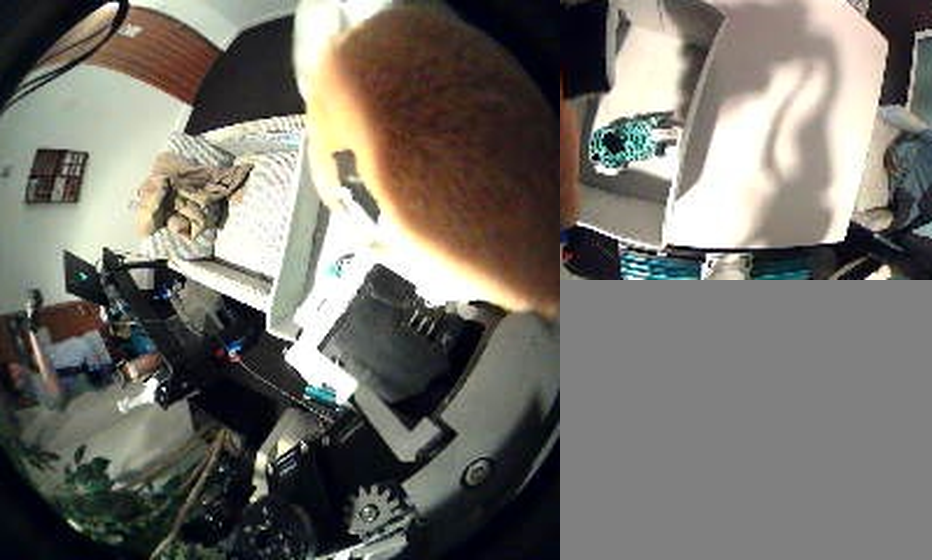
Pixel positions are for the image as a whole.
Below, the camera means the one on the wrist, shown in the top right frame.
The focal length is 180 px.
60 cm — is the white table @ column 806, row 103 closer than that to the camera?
yep
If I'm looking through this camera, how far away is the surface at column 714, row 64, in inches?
Seen from the camera, the surface at column 714, row 64 lies at a depth of 15.3 in.
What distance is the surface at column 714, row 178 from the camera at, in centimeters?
Along the camera's viewing axis, the surface at column 714, row 178 is 40.7 cm out.
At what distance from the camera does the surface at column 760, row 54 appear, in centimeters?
The z-distance from the camera to the surface at column 760, row 54 is 41.1 cm.
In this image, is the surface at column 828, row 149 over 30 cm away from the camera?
yep
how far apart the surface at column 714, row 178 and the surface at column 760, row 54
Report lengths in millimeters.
The distance from the surface at column 714, row 178 to the surface at column 760, row 54 is 296 mm.
